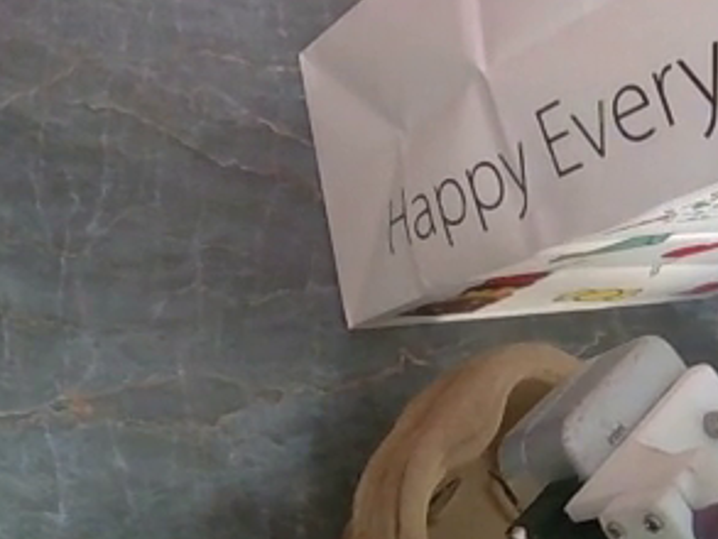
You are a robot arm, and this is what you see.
What's the camera depth reading for the surface at (699, 278), in millimetres? Answer: 396
Which of the surface at (631, 99) and the surface at (226, 373) is at the greater distance from the camera? Answer: surface at (226, 373)
Camera distance of the surface at (309, 138), in millimetres? Answer: 370
does the surface at (616, 256) exceed 700 mm in distance from the camera
(Y/N) Answer: N
